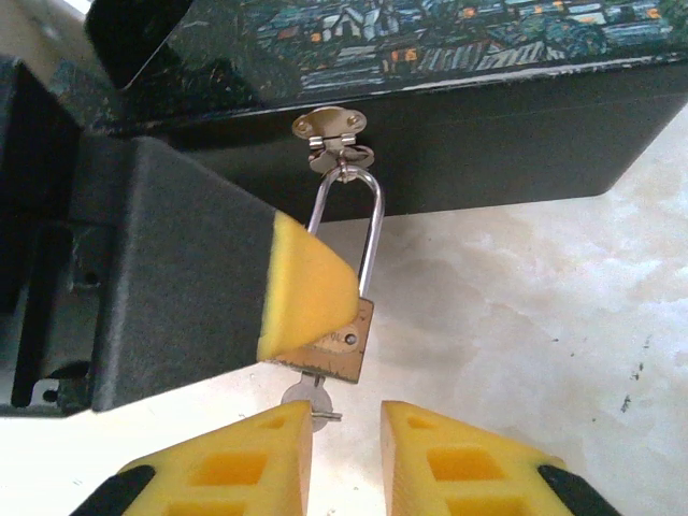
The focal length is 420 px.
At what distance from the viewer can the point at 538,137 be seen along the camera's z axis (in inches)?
5.74

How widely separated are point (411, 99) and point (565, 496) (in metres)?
0.11

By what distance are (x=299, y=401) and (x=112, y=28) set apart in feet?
0.35

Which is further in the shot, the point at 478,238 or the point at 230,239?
the point at 478,238

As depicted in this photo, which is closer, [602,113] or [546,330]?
[602,113]

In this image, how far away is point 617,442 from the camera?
15.9 centimetres

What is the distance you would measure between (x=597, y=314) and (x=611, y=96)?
0.295 ft

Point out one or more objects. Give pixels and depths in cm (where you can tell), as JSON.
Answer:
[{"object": "small silver key", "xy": [305, 393]}, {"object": "dark blue painted tin box", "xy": [484, 141], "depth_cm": 14.7}, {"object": "tiny brass-coloured padlock", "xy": [346, 342], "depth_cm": 12.5}, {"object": "little metal clasp", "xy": [328, 128], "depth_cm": 13.5}, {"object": "pale marbled tabletop", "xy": [516, 312], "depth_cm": 18.0}]

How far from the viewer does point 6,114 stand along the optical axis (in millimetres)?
69

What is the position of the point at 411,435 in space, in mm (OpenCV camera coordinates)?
(12, 30, 73)

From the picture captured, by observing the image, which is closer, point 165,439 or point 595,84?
point 595,84

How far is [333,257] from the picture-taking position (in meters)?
0.12

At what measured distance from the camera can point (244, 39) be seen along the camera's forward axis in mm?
138

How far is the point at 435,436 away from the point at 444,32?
0.12 metres

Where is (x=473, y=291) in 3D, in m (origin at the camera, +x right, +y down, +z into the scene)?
(0.057, 0.013, 0.186)

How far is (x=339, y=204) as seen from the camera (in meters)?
0.19

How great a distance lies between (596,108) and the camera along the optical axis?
0.434 feet

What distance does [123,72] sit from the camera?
128mm
